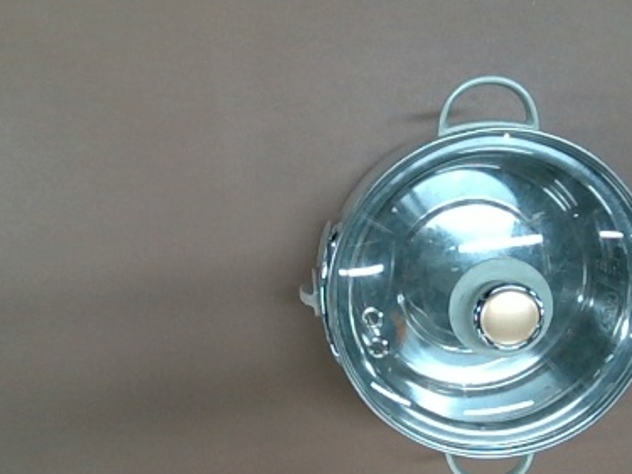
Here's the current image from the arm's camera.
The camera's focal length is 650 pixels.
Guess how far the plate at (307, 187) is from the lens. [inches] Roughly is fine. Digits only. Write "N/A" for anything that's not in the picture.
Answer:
N/A
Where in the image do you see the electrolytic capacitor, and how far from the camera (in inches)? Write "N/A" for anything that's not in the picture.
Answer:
N/A
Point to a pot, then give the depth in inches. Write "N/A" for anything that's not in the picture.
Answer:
(481, 377), 20 inches
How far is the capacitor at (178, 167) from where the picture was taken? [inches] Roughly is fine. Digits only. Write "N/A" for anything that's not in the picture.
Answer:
N/A
